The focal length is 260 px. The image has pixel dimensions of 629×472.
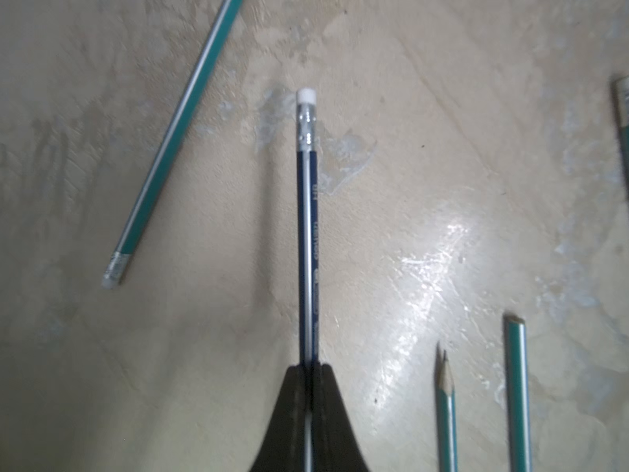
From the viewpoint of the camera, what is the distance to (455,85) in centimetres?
11.7

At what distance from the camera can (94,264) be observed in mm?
126

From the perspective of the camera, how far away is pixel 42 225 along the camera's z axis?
0.124m

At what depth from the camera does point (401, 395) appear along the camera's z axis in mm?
132

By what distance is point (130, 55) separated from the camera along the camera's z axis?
0.380 feet

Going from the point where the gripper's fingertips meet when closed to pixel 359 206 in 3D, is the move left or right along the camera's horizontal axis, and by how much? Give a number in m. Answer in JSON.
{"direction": "right", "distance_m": 0.021}

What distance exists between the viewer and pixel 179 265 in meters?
0.126

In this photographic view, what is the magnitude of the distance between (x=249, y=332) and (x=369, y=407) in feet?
0.228

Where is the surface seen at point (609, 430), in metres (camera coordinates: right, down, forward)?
(0.148, 0.091, 0.134)

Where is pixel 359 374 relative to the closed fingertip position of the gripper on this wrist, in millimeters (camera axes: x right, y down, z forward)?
(22, 15, 35)

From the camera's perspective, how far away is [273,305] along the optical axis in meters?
0.128

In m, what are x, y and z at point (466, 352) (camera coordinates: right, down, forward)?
(0.074, 0.053, 0.130)

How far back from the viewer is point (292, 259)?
12.5cm

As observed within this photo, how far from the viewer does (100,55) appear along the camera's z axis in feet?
0.381

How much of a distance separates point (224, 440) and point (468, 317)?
0.439 ft

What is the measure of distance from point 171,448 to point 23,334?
0.090 metres

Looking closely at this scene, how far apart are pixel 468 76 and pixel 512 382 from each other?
0.137 m

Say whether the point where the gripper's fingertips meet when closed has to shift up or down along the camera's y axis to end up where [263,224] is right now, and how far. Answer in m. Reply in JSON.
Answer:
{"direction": "up", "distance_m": 0.054}

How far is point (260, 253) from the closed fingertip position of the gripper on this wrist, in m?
0.056

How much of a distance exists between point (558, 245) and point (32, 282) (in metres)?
0.251

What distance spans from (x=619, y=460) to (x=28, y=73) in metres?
0.333

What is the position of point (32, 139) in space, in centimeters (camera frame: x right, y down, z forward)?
(-12.9, -4.2, 12.0)
